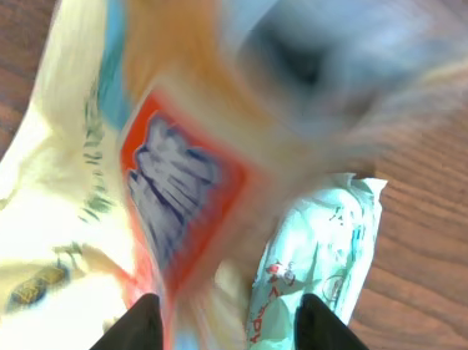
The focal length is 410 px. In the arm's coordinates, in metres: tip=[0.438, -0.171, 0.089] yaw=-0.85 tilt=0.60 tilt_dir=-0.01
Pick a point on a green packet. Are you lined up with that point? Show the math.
Green packet: at (320, 248)
Going straight down, the gripper lands at: (137, 247)
Offset right in the picture ≈ 0.077 m
Offset up in the picture ≈ -0.001 m
Picture right, in the arm's axes = (cos(yaw), sin(yaw)) = (cos(-0.85), sin(-0.85)) = (0.660, -0.751)
Picture up, in the arm's axes = (-sin(yaw), cos(yaw)) = (0.751, 0.660)
Move = offset right × picture right + offset up × picture up = 0.077 × (0.660, -0.751) + (-0.001) × (0.751, 0.660) = (0.050, -0.058) m
Target = tip + move = (0.438, -0.171) + (0.050, -0.058) = (0.488, -0.229) m
Distance to move = √(0.050² + (-0.058)²) = 0.077 m
Lined up (within 0.02 m)? 0.077 ≥ 0.02, so no
